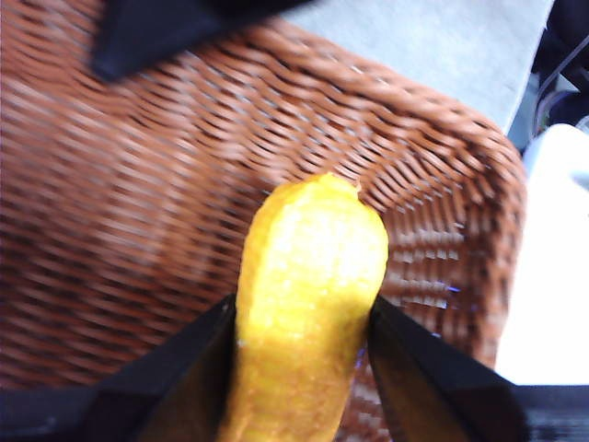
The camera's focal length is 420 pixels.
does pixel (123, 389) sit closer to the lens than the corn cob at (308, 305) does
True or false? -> true
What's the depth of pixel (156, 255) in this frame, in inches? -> 7.7 in
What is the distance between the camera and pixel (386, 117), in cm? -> 18.8 cm
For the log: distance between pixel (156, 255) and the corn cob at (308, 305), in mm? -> 105 mm
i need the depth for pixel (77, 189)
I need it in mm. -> 196 mm
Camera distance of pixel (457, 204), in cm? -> 20.3 cm
